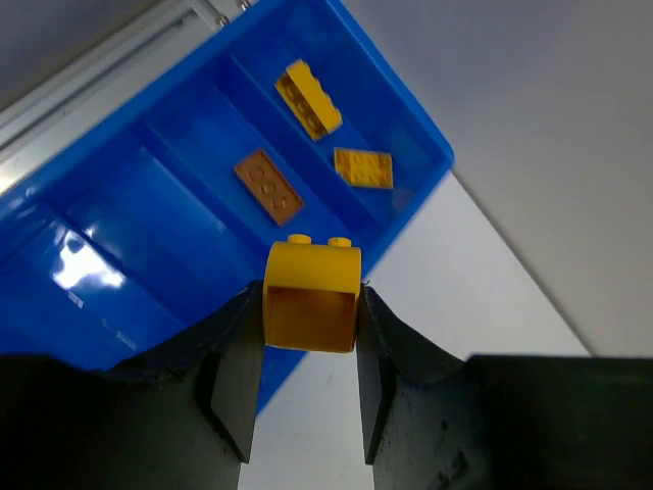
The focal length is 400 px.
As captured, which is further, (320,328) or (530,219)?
(530,219)

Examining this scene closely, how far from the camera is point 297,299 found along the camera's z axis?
13.5 cm

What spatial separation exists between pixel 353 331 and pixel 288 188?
24.1 cm

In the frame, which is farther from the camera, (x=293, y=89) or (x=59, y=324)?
(x=293, y=89)

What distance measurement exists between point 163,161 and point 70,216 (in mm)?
78

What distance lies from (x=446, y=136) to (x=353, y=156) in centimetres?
11.8

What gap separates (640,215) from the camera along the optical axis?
1.141ft

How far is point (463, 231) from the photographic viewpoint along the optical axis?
46.2 cm

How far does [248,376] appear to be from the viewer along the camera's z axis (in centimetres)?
10.9

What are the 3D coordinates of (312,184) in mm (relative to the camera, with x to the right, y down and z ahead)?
(-13, -59, 369)

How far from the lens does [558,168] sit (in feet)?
1.206

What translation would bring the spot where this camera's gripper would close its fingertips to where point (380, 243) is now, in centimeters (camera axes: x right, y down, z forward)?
(4.8, -2.1, 16.5)

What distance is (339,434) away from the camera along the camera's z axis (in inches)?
14.97

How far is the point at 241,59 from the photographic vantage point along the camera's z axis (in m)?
0.340

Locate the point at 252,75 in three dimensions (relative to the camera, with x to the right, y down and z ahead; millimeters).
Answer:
(-67, -157, 361)

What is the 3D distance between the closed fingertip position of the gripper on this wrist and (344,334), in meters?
0.021

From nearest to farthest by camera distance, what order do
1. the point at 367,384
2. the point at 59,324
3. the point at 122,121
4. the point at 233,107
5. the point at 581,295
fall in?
the point at 367,384 < the point at 122,121 < the point at 59,324 < the point at 233,107 < the point at 581,295

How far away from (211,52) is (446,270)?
1.043 ft

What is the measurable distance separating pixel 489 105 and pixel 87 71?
348 mm

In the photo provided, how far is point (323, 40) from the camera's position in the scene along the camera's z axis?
0.340 metres

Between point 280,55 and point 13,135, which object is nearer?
point 13,135

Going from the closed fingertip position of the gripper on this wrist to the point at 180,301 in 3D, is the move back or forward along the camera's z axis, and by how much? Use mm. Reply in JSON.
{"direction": "forward", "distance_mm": 174}

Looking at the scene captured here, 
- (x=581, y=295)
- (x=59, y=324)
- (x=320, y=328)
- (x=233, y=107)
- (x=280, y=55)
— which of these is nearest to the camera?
(x=320, y=328)

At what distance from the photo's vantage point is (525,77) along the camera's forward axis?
32.3 cm

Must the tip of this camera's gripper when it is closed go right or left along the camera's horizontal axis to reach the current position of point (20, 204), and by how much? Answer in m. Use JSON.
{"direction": "left", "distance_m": 0.162}

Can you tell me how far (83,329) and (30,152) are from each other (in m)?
0.141

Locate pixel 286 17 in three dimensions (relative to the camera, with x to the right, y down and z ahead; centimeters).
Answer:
(-3.5, -19.8, 34.2)
